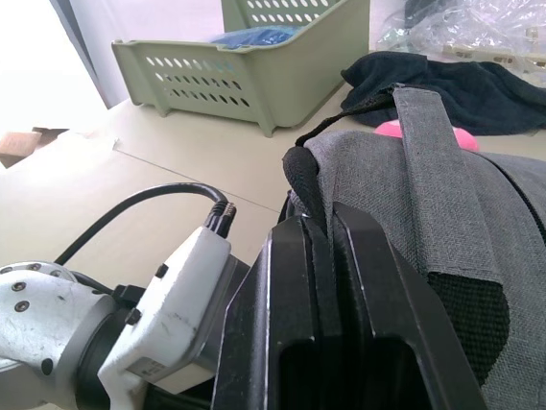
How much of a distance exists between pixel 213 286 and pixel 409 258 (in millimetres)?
63

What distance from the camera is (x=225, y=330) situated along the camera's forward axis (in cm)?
6.4

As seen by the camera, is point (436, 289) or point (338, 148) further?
point (338, 148)

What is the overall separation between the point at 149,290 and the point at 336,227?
8.0 cm

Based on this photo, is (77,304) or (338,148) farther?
(77,304)

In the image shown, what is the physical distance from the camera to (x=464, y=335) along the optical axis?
79 millimetres

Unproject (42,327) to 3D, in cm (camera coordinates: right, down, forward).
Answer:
(-9.3, 5.0, 15.3)

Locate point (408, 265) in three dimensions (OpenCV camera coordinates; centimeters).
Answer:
(2.5, 1.1, 6.9)

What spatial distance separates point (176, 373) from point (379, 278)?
0.084 m

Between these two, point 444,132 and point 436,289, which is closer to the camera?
point 436,289

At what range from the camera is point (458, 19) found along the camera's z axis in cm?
47.0

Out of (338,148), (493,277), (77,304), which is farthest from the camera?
(77,304)

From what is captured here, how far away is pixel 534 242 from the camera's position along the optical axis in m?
0.112

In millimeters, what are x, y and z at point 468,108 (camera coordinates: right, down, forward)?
(215, -107, 405)

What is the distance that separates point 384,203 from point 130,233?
32.2 centimetres

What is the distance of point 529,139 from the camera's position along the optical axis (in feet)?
1.218

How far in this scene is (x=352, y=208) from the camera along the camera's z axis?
96mm

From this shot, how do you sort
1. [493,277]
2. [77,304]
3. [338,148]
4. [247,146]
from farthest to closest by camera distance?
[247,146]
[77,304]
[338,148]
[493,277]

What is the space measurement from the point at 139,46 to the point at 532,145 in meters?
0.493

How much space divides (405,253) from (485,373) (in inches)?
1.24

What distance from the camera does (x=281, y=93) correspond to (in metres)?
0.439

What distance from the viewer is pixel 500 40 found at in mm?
426

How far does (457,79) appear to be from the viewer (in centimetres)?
41.6
